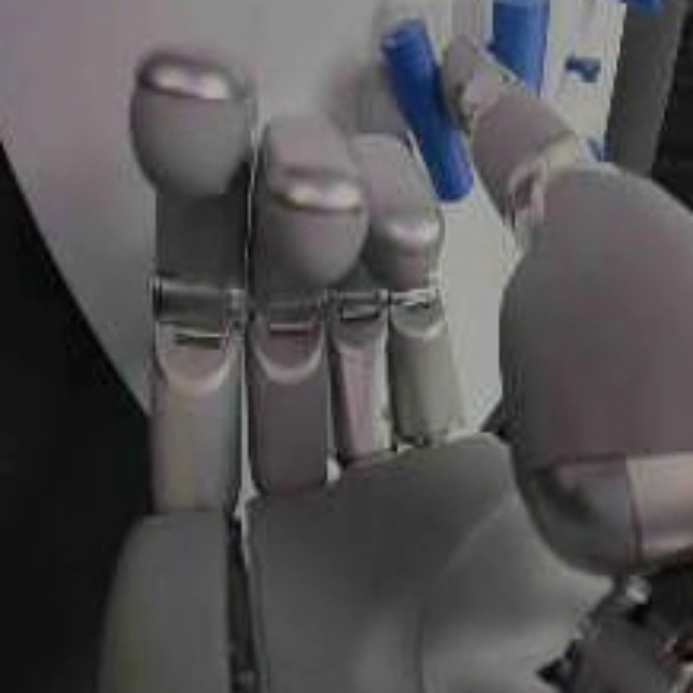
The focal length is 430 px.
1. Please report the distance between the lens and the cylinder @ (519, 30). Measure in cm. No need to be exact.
13 cm
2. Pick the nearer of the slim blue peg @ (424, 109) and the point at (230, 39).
The point at (230, 39)
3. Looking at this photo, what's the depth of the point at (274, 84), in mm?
111 mm
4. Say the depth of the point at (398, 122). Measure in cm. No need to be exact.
15 cm
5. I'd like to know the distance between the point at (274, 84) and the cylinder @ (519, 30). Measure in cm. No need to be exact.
9 cm
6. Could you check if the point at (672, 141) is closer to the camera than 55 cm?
No
